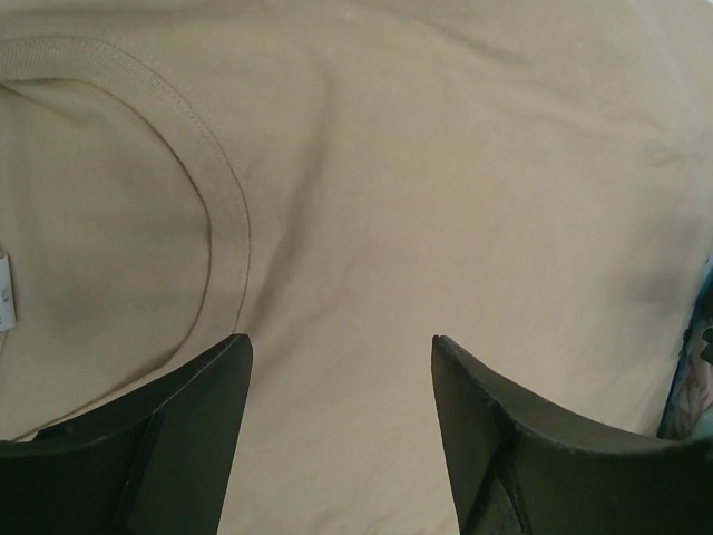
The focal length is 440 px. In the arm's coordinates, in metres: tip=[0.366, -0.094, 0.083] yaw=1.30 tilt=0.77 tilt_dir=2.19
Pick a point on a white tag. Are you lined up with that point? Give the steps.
White tag: pixel (8, 318)
Where the gripper would land if lowered straight down: (264, 285)
Error right in the picture ≈ -0.099 m
Error up in the picture ≈ 0.004 m
Picture right, in the arm's axes = (cos(yaw), sin(yaw)) = (cos(1.30), sin(1.30)) = (0.267, 0.964)
Picture up, in the arm's axes = (-sin(yaw), cos(yaw)) = (-0.964, 0.267)
Move = error right × picture right + error up × picture up = -0.099 × (0.267, 0.964) + 0.004 × (-0.964, 0.267) = (-0.030, -0.094) m
Target = tip + move = (0.366, -0.094) + (-0.030, -0.094) = (0.336, -0.188) m
Length of the move = √((-0.030)² + (-0.094)²) = 0.099 m
Lined up (within 0.02 m)? 0.099 ≥ 0.02, so no
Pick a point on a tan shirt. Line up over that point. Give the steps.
Tan shirt: pixel (481, 173)
Where the gripper would land if lowered straight down: (264, 285)
Error right in the picture ≈ 0.143 m
Error up in the picture ≈ 0.050 m
Picture right, in the arm's axes = (cos(yaw), sin(yaw)) = (cos(1.30), sin(1.30)) = (0.267, 0.964)
Picture up, in the arm's axes = (-sin(yaw), cos(yaw)) = (-0.964, 0.267)
Move = error right × picture right + error up × picture up = 0.143 × (0.267, 0.964) + 0.050 × (-0.964, 0.267) = (-0.010, 0.151) m
Target = tip + move = (0.366, -0.094) + (-0.010, 0.151) = (0.356, 0.057) m
Length of the move = √((-0.010)² + 0.151²) = 0.151 m
Lined up to begin with (within 0.02 m)? 0.151 ≥ 0.02, so no
